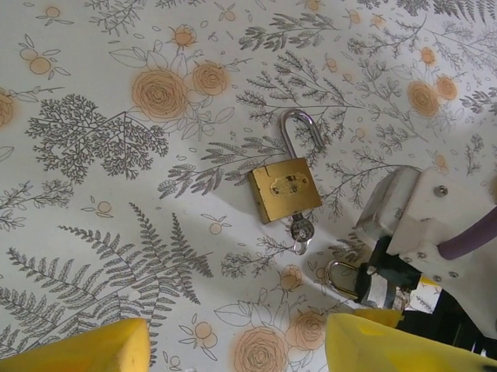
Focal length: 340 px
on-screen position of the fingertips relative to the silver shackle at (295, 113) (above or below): Below.
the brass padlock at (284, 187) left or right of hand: Right.
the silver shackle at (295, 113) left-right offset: 4.8 centimeters to the right.
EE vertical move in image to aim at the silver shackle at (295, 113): Up.
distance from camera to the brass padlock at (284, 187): 23.9 centimeters.
